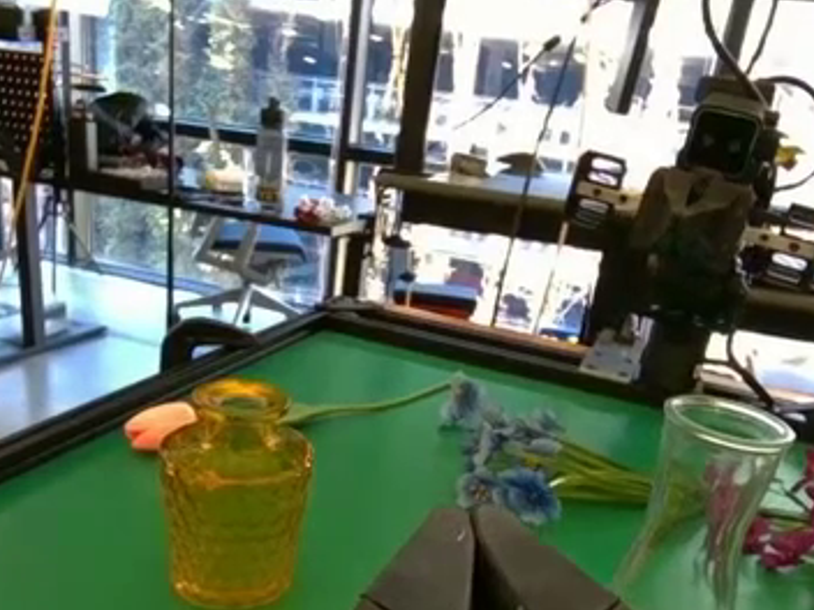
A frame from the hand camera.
Q: Which side of the image centre has room free of the yellow vase, left or right?
A: Right
Q: Suppose the camera faces due south. Is the yellow vase on the west or east side of the blue flower at 526,495?
A: East
